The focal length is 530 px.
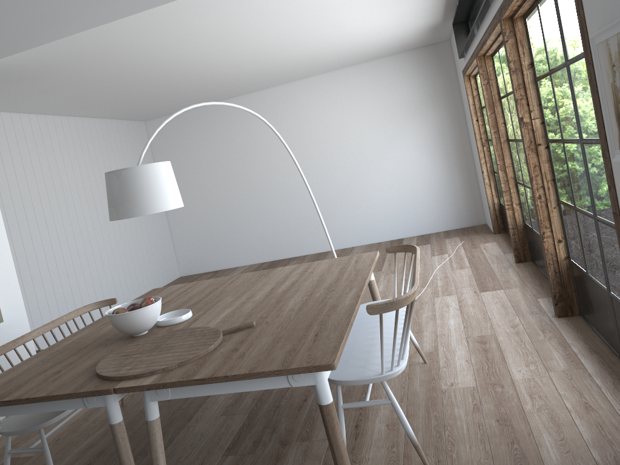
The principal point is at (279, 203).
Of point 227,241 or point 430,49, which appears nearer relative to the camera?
point 430,49

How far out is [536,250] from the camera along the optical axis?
5128 millimetres

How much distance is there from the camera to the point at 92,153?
25.6ft

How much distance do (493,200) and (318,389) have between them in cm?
593

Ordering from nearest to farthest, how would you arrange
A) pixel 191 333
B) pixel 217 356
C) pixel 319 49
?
pixel 217 356 → pixel 191 333 → pixel 319 49

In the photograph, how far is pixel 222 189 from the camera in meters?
9.23

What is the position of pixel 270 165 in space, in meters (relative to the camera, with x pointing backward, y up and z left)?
(-8.96, 0.64, 0.14)

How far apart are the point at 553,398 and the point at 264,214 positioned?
21.5 ft

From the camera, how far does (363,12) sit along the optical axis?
212 inches

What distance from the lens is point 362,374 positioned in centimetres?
250

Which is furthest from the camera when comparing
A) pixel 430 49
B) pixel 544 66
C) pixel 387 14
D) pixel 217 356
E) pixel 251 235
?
pixel 251 235

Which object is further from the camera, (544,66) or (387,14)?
(387,14)

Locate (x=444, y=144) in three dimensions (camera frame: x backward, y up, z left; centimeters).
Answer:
(-821, 91, -254)

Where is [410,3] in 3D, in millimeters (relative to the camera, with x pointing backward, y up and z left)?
(-5437, 2038, -1332)

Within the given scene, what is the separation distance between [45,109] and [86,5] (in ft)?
17.7

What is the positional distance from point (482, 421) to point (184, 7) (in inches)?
135

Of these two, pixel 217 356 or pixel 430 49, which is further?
pixel 430 49

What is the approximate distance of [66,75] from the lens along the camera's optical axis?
5.30 metres

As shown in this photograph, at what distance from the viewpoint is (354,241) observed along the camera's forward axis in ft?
28.7

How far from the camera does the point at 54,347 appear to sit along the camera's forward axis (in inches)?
123

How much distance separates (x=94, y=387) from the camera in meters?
2.26

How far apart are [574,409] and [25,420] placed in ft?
9.33

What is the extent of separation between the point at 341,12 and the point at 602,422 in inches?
160
